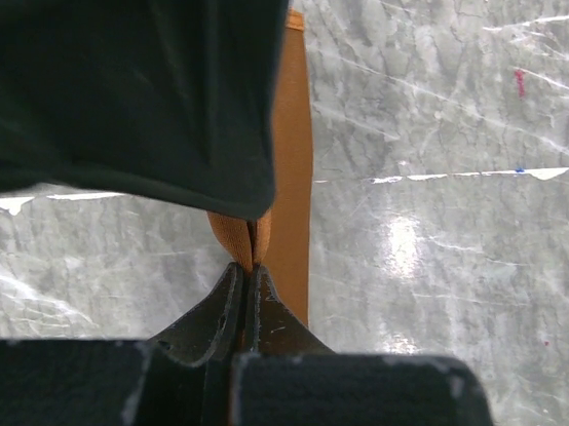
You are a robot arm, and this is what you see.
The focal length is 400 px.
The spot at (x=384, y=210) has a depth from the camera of 22.6 cm.
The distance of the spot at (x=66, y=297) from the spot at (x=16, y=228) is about 4.9 cm.
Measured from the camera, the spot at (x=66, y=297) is 22.7 cm away.
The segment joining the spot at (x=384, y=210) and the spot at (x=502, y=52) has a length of 10.5 cm.
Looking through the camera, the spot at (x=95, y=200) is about 22.4 cm away.
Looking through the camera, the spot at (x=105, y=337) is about 22.8 cm away.
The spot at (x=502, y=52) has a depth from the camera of 22.1 cm.
